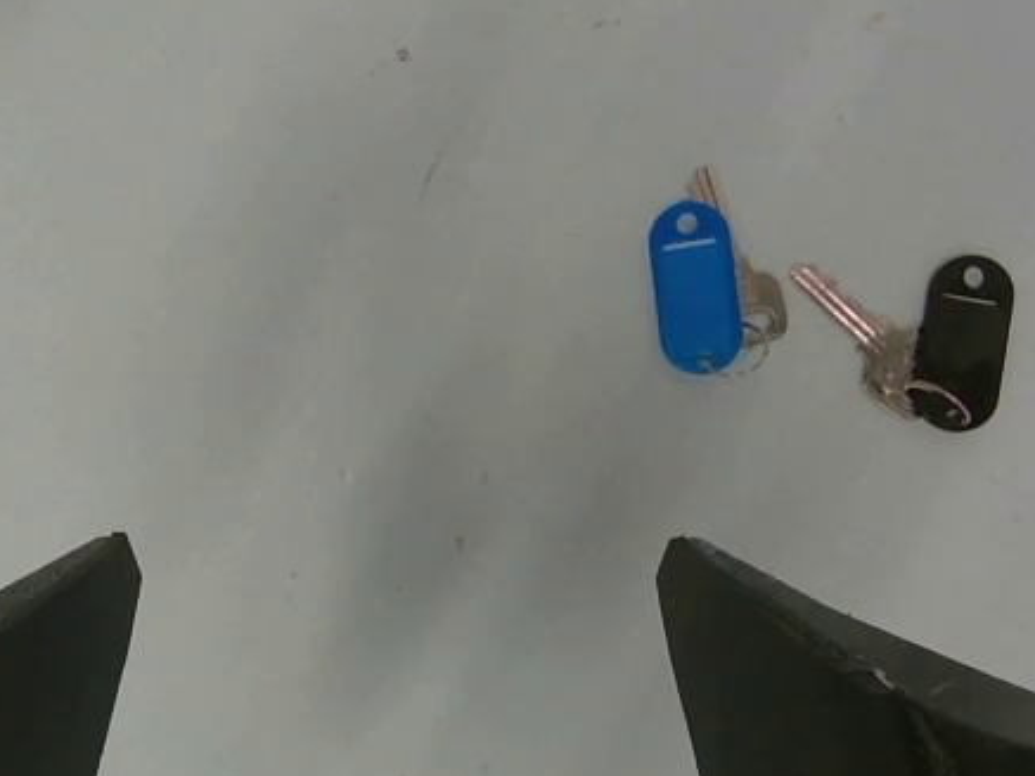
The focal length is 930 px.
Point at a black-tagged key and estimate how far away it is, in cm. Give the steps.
Position in the image: (969, 299)
Edge pixels: (947, 428), (979, 256)
Apparent span = √((979 - 947)² + (428 - 256)²) = 175 px
Physical span ≈ 4.8 cm
Depth = focal length · physical span / apparent span = 930 · 4.8 / 175 = 25.5 cm
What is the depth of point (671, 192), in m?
0.261
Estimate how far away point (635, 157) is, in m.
0.262
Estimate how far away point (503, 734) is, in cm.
26.3
